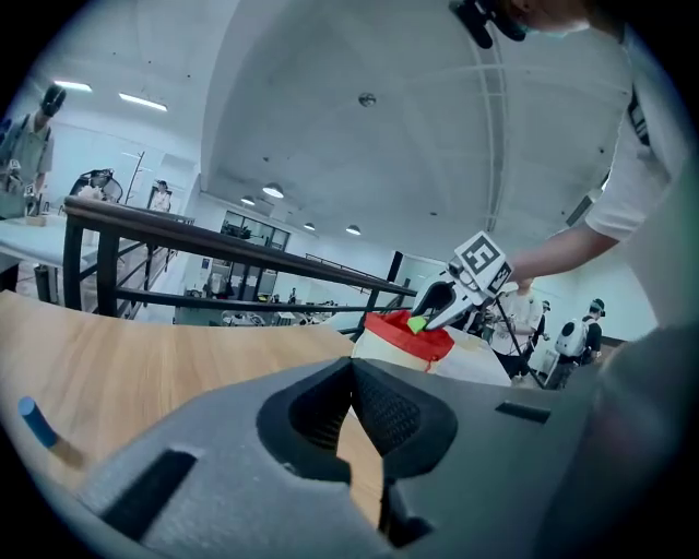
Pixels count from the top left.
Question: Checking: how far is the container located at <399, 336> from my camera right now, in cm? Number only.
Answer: 26.5

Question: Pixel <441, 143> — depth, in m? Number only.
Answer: 2.106

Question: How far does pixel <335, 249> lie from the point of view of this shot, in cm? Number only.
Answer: 677.5

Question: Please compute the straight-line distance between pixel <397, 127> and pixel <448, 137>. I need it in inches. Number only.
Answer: 33.3

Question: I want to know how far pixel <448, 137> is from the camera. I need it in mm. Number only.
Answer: 1925

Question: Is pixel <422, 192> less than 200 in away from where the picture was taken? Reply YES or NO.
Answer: YES

